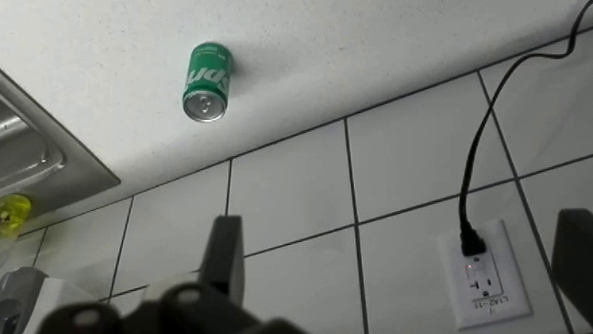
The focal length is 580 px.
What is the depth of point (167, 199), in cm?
93.9
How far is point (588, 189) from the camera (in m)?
0.614
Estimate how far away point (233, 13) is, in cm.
73.7
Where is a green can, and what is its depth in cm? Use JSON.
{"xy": [208, 77], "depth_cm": 71.8}
